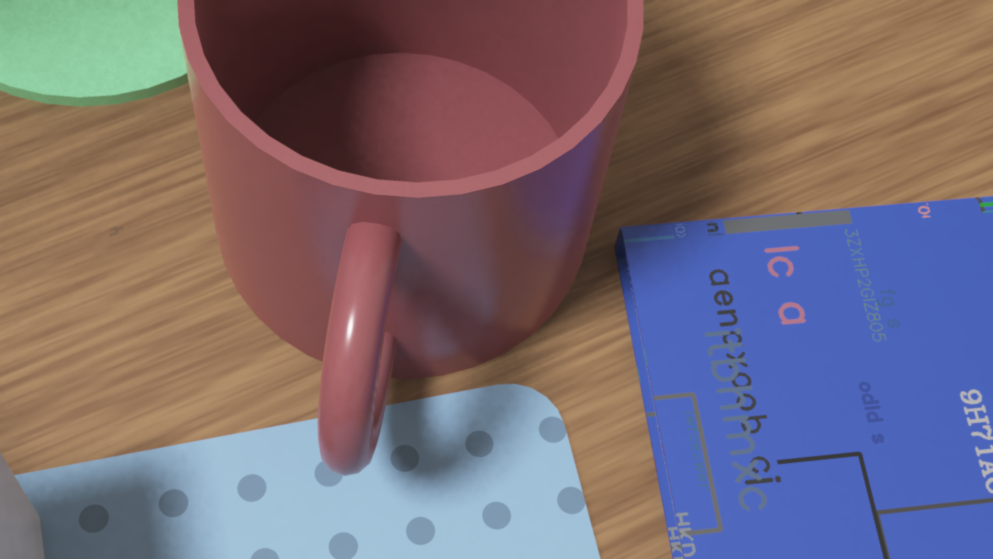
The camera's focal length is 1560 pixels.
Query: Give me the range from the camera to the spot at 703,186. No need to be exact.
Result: 37 cm
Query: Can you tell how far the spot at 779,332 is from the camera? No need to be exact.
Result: 34 cm
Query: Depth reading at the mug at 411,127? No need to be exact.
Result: 36 cm
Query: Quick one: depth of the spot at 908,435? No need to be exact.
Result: 33 cm
